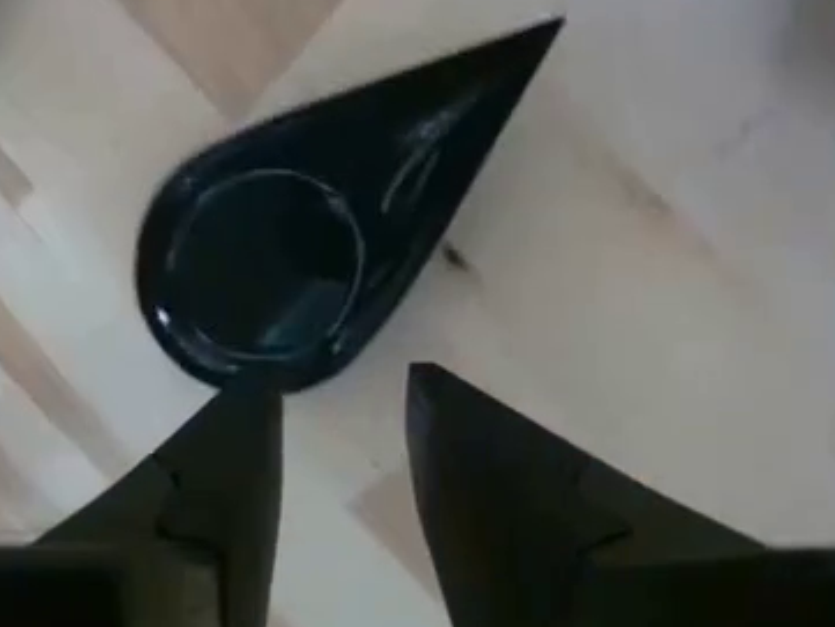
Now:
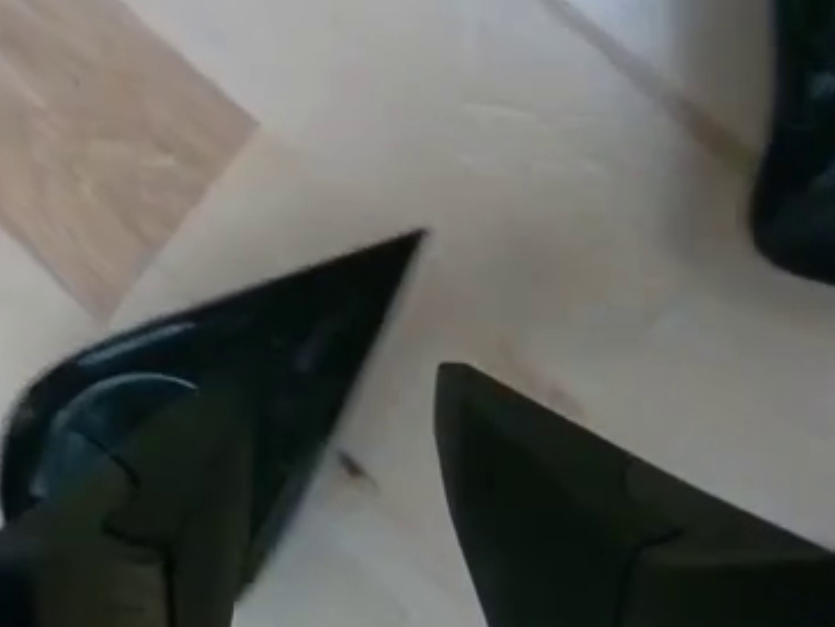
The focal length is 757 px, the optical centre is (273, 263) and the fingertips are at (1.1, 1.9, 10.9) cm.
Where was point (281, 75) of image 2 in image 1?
out of view
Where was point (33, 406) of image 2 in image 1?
[166, 199]
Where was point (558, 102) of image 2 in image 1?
out of view
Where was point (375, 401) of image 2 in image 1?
[485, 201]
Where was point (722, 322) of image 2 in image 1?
[821, 123]
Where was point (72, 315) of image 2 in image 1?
[207, 113]
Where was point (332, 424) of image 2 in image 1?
[446, 224]
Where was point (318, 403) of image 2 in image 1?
[432, 202]
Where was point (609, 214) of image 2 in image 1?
[726, 21]
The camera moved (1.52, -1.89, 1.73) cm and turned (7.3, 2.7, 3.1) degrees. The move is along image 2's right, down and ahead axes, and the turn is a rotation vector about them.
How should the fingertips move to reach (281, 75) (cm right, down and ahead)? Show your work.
Match in image 1: out of view, so can't triangulate
Depth ≈ 12.1 cm
Right of the camera = (x − centre x) × depth ÷ focal length = (281 − 273) × 12.1 ÷ 757 = 0.1 cm
Down from the camera = (y − centre y) × depth ÷ focal length = (75 − 263) × 12.1 ÷ 757 = -3.0 cm
From the fingertips = (right, down, depth) − fingertips = (0.1, -3.0, 12.1) − (1.1, 1.9, 10.9) = (-1.0, -4.9, 1.2) cm
Would closing now pinch that exact spot? no
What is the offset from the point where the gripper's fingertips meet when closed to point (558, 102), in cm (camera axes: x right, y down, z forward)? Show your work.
Match in image 1: out of view, so can't triangulate
Depth ≈ 11.0 cm
Right of the camera = (x − centre x) × depth ÷ focal length = (558 − 273) × 11.0 ÷ 757 = 4.1 cm
Down from the camera = (y − centre y) × depth ÷ focal length = (102 − 263) × 11.0 ÷ 757 = -2.3 cm
From the fingertips = (right, down, depth) − fingertips = (4.1, -2.3, 11.0) − (1.1, 1.9, 10.9) = (3.0, -4.2, 0.1) cm
Would closing now pinch that exact spot? no
